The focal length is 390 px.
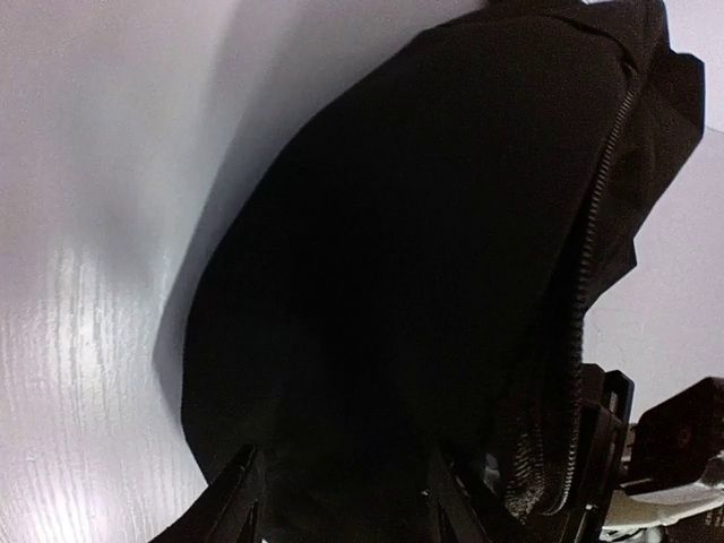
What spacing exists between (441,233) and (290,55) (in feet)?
0.26

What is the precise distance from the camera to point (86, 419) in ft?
0.37

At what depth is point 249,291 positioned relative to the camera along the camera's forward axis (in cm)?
12.7

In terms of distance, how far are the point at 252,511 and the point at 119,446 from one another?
85mm

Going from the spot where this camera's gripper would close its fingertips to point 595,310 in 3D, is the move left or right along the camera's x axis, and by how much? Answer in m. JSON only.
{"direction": "right", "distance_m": 0.458}

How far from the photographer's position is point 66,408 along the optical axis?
4.11 inches

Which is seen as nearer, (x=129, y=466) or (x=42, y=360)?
(x=42, y=360)

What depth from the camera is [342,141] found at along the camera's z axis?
12.1 centimetres

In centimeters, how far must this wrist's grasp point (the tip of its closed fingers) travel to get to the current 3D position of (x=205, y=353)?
6.8

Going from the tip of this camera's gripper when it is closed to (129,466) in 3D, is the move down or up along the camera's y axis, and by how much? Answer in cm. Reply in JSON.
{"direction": "down", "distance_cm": 3.6}

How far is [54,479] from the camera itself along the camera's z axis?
106 mm

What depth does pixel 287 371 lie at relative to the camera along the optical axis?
0.12 meters

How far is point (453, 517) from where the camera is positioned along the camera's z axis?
7.4 centimetres

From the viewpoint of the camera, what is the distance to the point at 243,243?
0.13m

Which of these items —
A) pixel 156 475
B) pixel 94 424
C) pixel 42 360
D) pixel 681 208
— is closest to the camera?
pixel 42 360

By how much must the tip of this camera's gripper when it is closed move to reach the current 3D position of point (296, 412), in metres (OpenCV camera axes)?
(-0.019, -0.003, 0.027)

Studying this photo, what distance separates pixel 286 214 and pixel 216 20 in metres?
0.07

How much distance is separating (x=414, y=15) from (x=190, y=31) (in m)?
0.11

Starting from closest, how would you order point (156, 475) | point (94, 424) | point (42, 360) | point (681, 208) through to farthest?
1. point (42, 360)
2. point (94, 424)
3. point (156, 475)
4. point (681, 208)

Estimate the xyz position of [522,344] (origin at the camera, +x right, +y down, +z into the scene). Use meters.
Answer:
(0.042, 0.020, 0.088)

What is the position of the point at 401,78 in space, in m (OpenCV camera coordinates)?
(0.017, -0.063, 0.120)

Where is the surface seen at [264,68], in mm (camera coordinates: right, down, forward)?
(-29, -65, 115)

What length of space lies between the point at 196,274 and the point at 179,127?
0.05 meters

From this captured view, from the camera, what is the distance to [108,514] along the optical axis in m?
0.13

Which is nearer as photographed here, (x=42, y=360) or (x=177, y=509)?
(x=42, y=360)

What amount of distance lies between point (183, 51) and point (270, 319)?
0.294 ft
